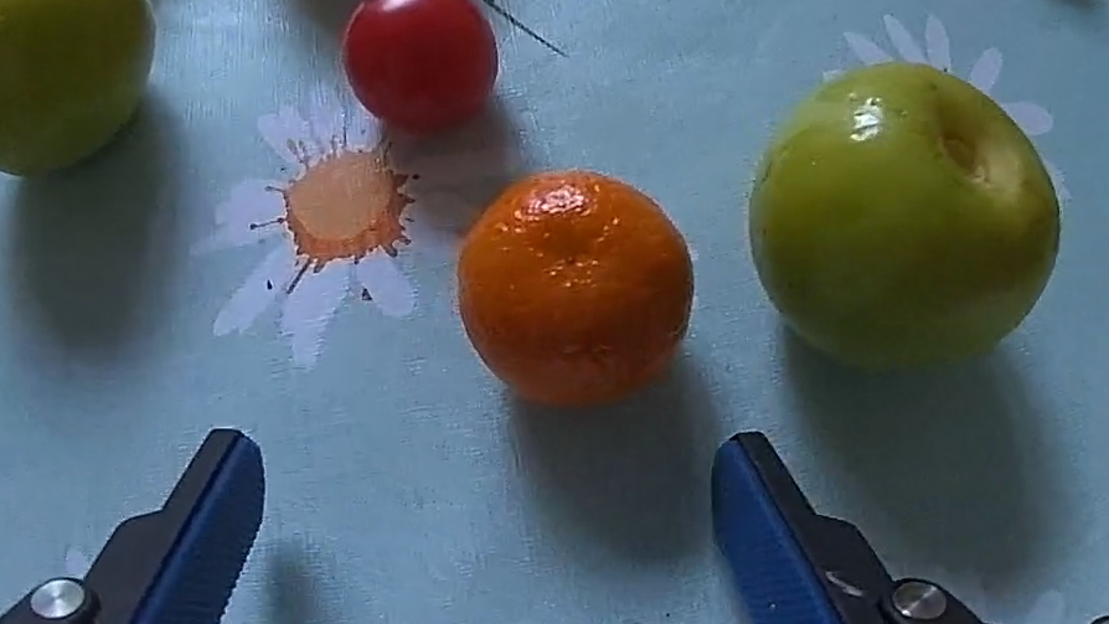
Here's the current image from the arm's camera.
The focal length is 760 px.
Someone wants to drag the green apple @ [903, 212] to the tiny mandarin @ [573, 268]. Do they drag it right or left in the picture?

left

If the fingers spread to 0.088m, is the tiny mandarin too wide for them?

No

